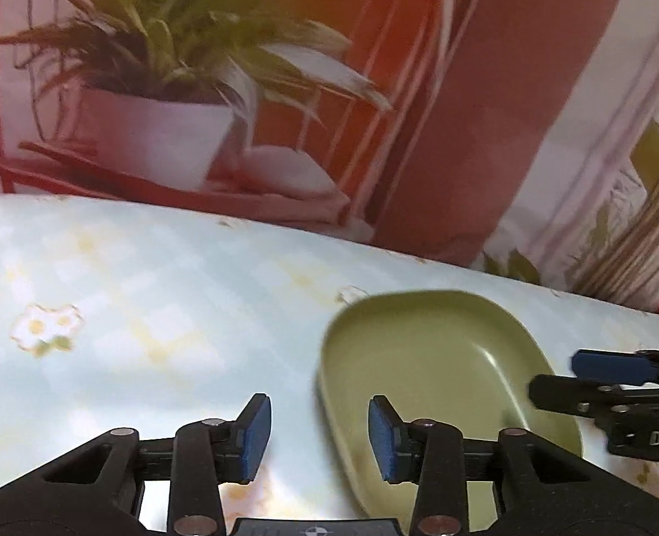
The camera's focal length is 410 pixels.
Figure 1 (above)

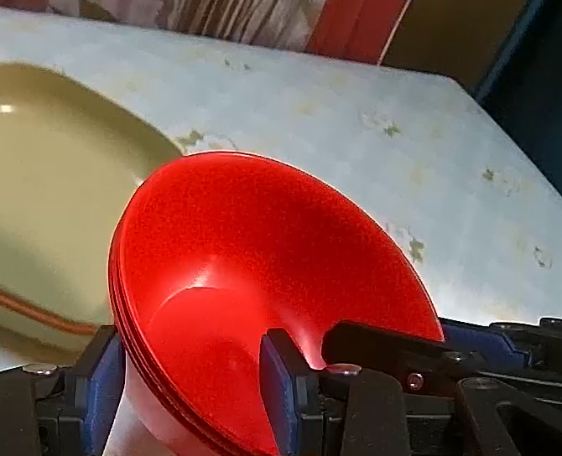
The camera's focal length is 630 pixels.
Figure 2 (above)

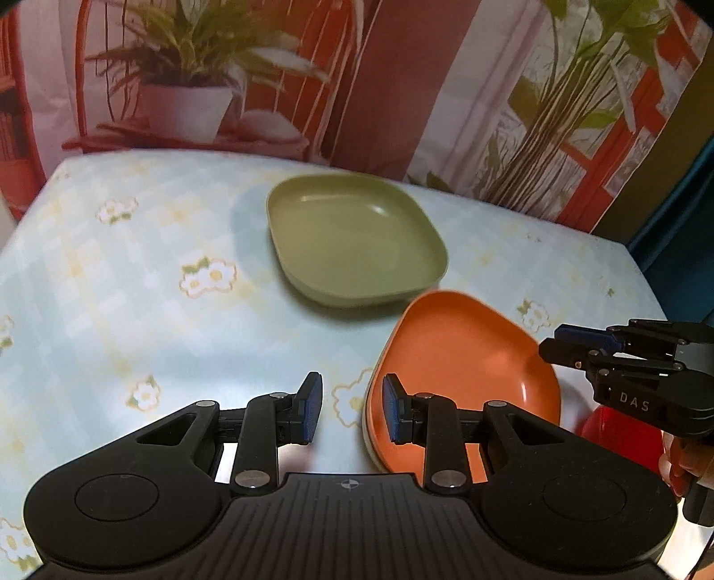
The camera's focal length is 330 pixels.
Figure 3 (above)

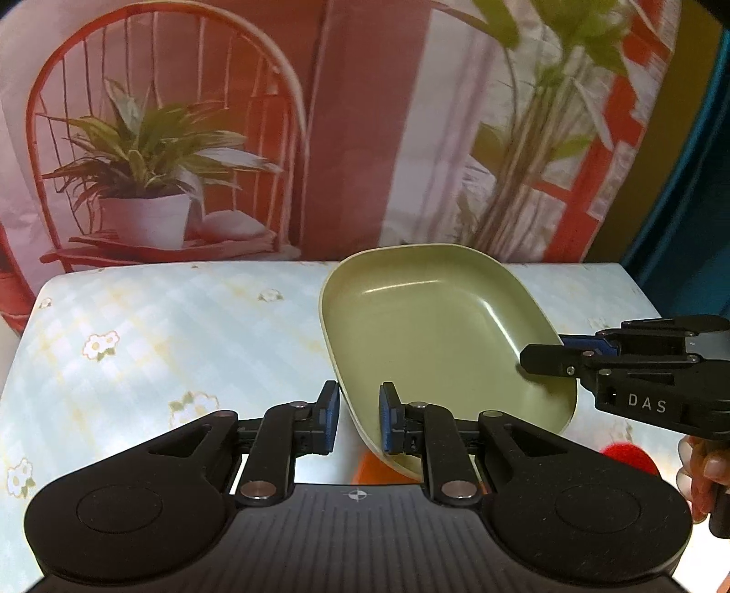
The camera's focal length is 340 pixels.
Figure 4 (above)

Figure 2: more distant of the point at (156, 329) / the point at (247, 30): the point at (247, 30)
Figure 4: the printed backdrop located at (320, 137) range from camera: 14.0 inches
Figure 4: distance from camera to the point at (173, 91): 10.9 inches
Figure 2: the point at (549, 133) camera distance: 26.9 inches
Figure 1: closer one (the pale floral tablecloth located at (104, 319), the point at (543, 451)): the point at (543, 451)
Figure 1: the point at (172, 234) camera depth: 11.0 inches
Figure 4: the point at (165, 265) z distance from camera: 14.9 inches
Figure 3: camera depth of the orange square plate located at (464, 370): 8.6 inches
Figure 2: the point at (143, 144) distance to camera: 13.5 inches
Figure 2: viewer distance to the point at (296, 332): 8.7 inches
